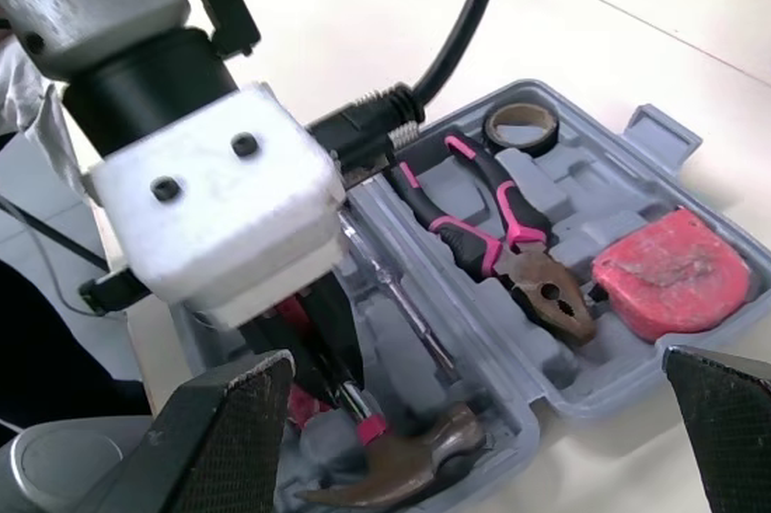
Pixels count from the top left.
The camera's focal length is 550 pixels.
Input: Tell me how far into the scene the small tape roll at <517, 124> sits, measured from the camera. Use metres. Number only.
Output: 0.327
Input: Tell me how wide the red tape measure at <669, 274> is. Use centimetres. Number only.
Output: 5.8
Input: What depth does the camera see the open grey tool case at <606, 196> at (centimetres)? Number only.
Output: 28.2
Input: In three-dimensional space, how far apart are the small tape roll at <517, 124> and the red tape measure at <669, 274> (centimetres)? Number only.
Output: 14.3
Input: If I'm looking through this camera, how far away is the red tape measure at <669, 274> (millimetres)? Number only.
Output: 235
